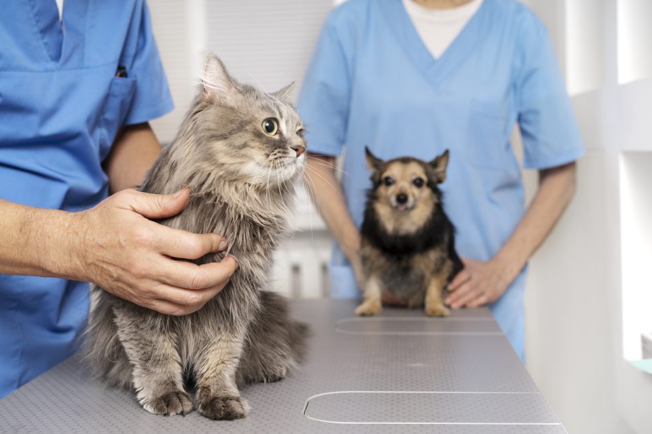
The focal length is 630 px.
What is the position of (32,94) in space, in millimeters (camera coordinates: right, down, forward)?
(-555, -233, 1185)

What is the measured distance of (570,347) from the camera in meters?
2.07

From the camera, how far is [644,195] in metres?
1.59

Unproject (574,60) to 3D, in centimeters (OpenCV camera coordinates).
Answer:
(86, -54, 217)

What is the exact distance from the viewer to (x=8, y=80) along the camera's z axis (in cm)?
116

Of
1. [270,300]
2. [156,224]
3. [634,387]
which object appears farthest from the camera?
[634,387]

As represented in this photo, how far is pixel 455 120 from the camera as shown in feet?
6.31

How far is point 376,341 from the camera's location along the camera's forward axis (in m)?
1.44

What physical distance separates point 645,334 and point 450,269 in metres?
0.51

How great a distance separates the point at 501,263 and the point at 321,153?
25.6 inches

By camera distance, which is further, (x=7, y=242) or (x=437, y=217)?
(x=437, y=217)

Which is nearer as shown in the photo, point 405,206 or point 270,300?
point 270,300

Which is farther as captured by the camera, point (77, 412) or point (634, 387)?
point (634, 387)

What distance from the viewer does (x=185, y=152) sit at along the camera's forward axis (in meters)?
0.98

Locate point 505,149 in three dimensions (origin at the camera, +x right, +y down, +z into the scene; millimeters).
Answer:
(572, -217, 1996)

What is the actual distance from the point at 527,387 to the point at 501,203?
1.00 metres

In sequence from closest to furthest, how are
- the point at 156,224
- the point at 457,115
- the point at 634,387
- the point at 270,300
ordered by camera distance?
the point at 156,224 → the point at 270,300 → the point at 634,387 → the point at 457,115

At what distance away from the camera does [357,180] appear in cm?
206

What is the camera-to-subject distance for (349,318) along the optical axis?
1694 mm

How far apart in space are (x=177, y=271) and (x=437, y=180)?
41.5 inches

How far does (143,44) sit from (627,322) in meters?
1.38

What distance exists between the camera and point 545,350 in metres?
2.37

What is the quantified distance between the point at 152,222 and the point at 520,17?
58.8 inches
